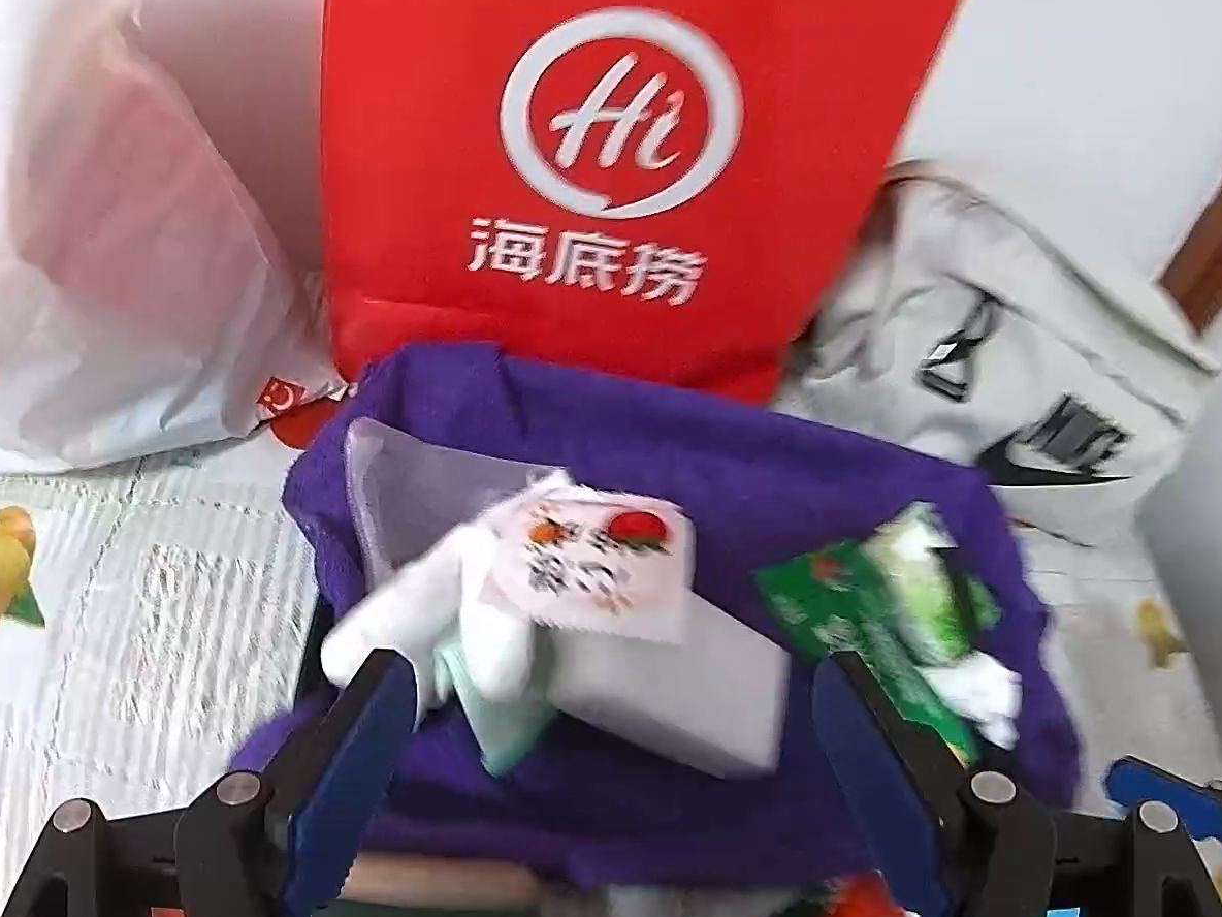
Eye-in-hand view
- To get the purple towel at x=766, y=485 over to the white plastic bag at x=89, y=350, would it have to move closer to the camera or farther from the camera?
- closer
- Can you tell me if the small fruit-print packet at x=582, y=560 is too wide for a gripper that opens to 9.8 cm?
- nope
- If the small fruit-print packet at x=582, y=560 stays put, does the purple towel at x=766, y=485 need a nudge closer to the camera or farther from the camera to meet it?
- closer
